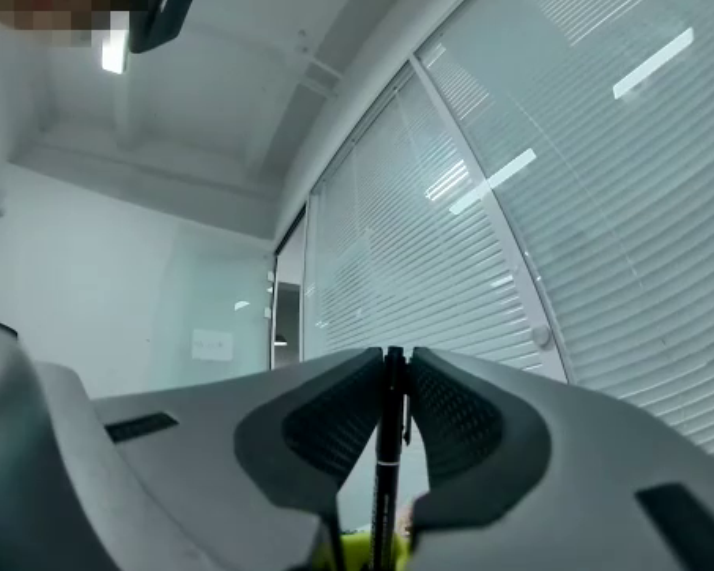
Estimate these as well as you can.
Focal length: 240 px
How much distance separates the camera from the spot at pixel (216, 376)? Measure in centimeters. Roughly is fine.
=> 165 centimeters.
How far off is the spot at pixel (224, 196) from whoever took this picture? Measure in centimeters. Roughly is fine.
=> 223 centimeters.
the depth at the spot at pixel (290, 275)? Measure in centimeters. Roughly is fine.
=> 230 centimeters.
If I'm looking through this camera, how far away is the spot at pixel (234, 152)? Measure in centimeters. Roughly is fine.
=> 228 centimeters.
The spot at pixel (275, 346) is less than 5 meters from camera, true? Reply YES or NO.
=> YES.
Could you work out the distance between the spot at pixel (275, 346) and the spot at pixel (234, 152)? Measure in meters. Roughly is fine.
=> 2.05 meters.
